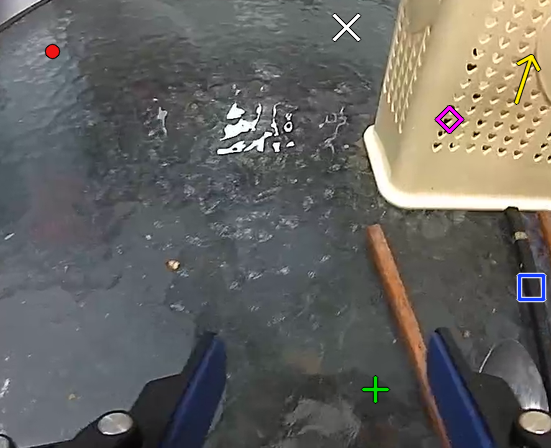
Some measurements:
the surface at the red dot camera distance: 29.8 centimetres.
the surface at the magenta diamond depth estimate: 17.3 centimetres.
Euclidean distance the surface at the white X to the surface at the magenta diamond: 22.0 centimetres.
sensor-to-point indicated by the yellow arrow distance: 14.2 centimetres.
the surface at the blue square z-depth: 18.1 centimetres.
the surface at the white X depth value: 35.3 centimetres.
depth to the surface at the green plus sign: 15.2 centimetres.
